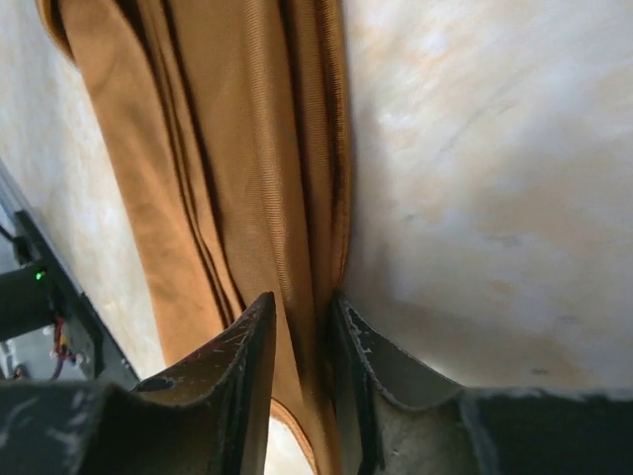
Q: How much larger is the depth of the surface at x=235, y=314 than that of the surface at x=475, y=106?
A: approximately 9.2 cm
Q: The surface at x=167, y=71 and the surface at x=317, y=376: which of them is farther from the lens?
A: the surface at x=167, y=71
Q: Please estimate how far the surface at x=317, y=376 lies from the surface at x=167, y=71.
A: approximately 13.7 cm
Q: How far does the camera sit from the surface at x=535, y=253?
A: approximately 10.1 cm
